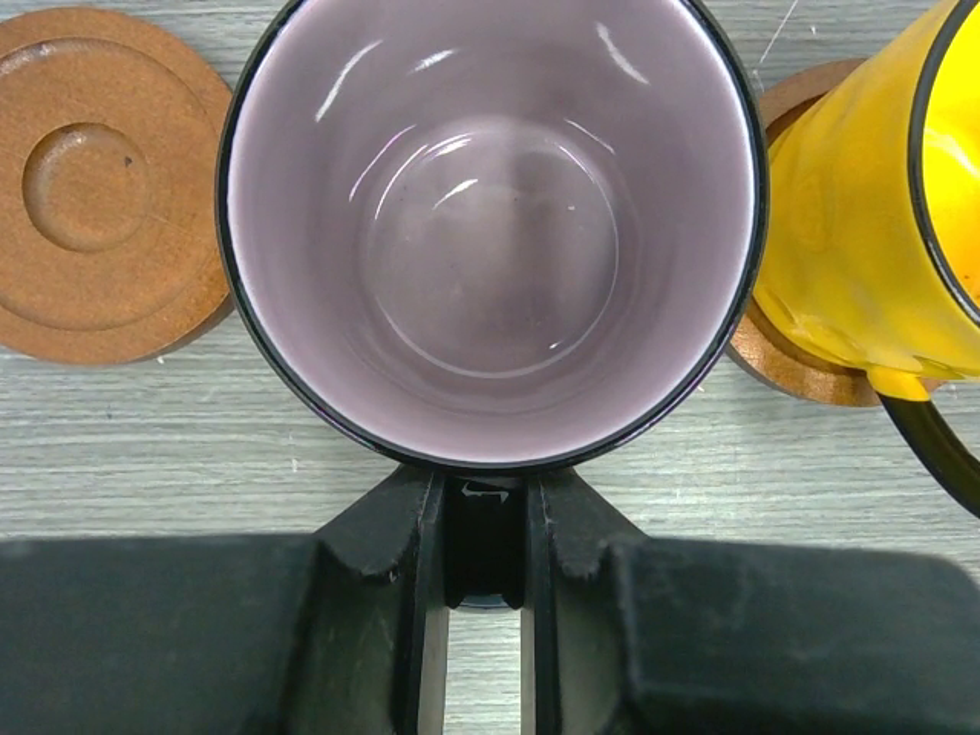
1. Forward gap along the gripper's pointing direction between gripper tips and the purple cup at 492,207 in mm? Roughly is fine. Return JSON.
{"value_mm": 39}
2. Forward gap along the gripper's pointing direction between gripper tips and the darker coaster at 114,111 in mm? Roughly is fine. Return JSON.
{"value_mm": 97}
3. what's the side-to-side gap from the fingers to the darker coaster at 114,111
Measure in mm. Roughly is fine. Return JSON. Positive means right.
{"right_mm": -115}
